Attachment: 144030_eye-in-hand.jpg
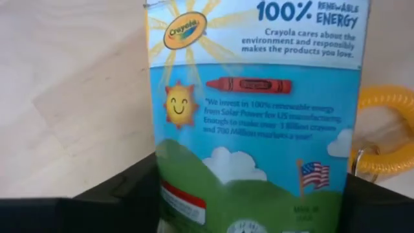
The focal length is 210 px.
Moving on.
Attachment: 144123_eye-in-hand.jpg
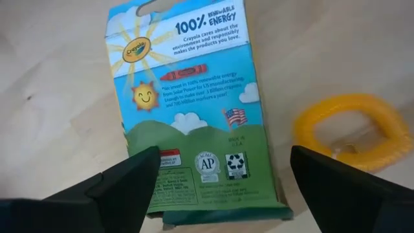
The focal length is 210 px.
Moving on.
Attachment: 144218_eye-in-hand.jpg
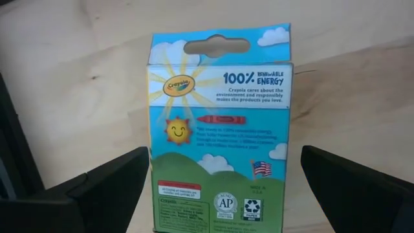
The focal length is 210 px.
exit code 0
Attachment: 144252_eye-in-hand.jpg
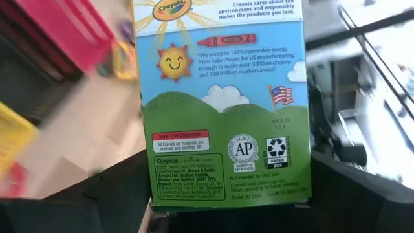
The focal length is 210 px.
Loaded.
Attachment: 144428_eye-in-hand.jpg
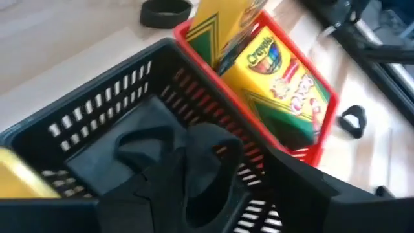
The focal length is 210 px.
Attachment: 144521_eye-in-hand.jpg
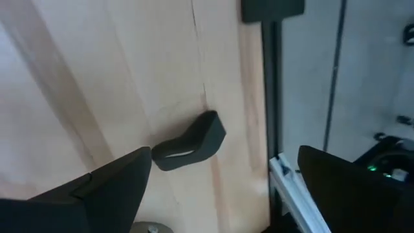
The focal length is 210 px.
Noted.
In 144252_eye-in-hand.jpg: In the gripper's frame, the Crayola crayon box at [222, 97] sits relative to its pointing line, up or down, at 34 mm up.
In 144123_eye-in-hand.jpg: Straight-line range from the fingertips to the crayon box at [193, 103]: 32 mm.
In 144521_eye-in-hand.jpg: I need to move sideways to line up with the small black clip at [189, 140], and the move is 23 mm to the left.
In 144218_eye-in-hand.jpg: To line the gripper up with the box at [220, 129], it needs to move 5 mm to the left.
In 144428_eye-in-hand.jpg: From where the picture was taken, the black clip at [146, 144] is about 167 mm away.
